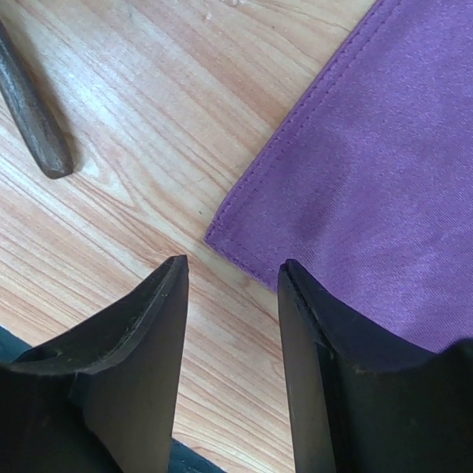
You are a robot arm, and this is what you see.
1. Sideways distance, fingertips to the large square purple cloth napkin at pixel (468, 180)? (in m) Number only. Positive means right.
0.081
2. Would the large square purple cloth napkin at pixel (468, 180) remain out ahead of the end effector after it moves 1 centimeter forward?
yes
